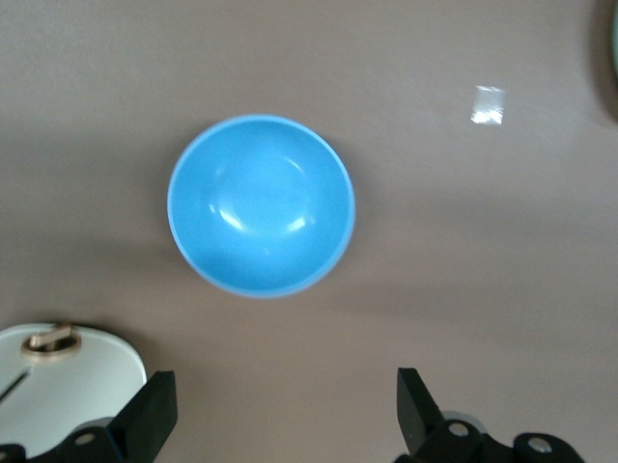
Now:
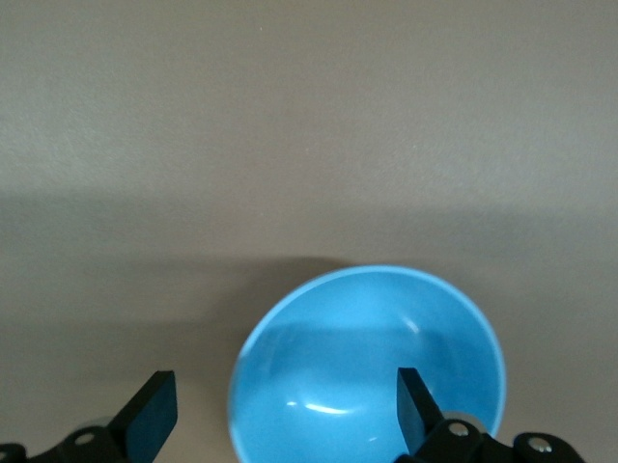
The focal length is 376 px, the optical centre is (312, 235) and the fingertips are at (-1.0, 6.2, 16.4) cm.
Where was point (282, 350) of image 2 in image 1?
[206, 172]
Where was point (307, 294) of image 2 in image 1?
[226, 133]
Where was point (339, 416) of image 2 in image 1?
[245, 230]
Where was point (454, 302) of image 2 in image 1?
[325, 153]
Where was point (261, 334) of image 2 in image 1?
[191, 155]
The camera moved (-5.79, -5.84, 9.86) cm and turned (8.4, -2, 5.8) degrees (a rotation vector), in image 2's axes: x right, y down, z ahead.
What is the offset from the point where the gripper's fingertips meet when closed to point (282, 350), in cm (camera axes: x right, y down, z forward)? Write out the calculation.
Same point in image 1: (206, 172)
Lens distortion: small
With the camera's turn undone = (206, 172) rotated by (-8.4, 2, -5.8) degrees = (218, 238)
Disparity in y = 238 - 350 = -112 px
Pixels from centre = 238 - 235 = 3 px
Depth = (focal length * move down - pixels from centre * move ahead) / disparity = (376 * (-5.84) - 3 * 9.86) / (-112) = (-2195.84 - 29.58) / (-112) = -2225.42 / (-112) = 19.9 cm
Right of the camera = (x - centre x) * depth / focal length = (282 - 312) * 19.9 / 376 = -1.6 cm
Down from the camera = (y - centre y) * depth / focal length = (350 - 235) * 19.9 / 376 = 6.1 cm
From the fingertips = (right, down, depth) - fingertips = (-1.6, 6.1, 19.9) - (-1.0, 6.2, 16.4) = (-0.6, -0.1, 3.5) cm
Between the fingers? no
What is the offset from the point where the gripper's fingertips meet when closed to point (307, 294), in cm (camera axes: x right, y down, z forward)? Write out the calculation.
Same point in image 1: (226, 133)
Lens distortion: small
With the camera's turn undone = (226, 133) rotated by (-8.4, 2, -5.8) degrees = (235, 199)
Disparity in y = 199 - 294 = -95 px
Pixels from centre = 199 - 235 = -36 px
Depth = (focal length * move down - pixels from centre * move ahead) / disparity = (376 * (-5.84) - (-36) * 9.86) / (-95) = (-2195.84 - (-354.96)) / (-95) = -1840.88 / (-95) = 19.4 cm
Right of the camera = (x - centre x) * depth / focal length = (307 - 312) * 19.4 / 376 = -0.3 cm
Down from the camera = (y - centre y) * depth / focal length = (294 - 235) * 19.4 / 376 = 3.0 cm
From the fingertips = (right, down, depth) - fingertips = (-0.3, 3.0, 19.4) - (-1.0, 6.2, 16.4) = (0.7, -3.2, 3.0) cm
Between the fingers? no
